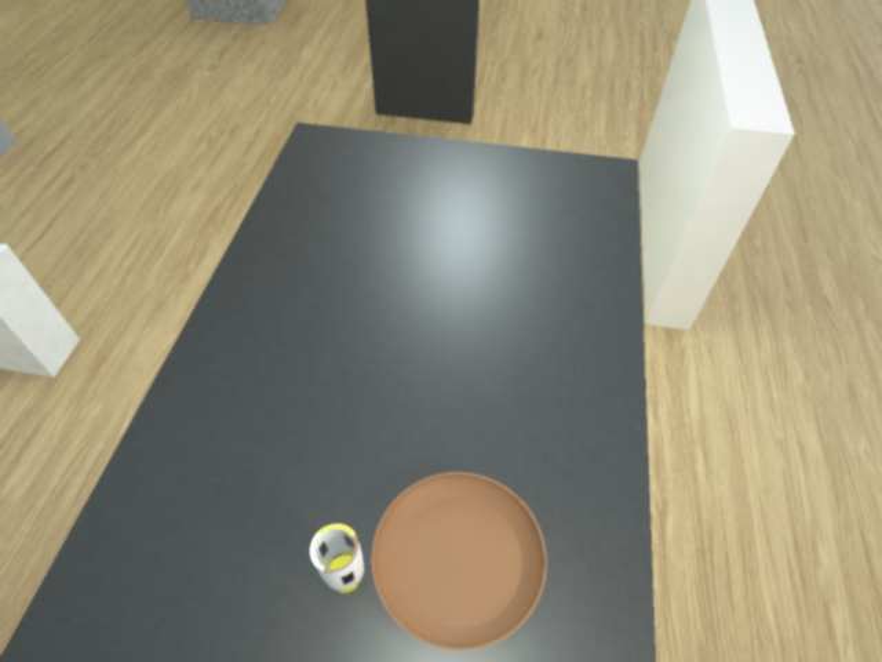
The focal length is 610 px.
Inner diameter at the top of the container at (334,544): 38 mm
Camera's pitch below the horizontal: 52 deg
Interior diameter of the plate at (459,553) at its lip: 172 mm
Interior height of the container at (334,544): 74 mm
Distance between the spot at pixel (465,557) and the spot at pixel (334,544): 136 mm
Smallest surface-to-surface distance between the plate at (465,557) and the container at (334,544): 9 mm
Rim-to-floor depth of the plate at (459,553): 16 mm
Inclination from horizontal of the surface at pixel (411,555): 0 deg
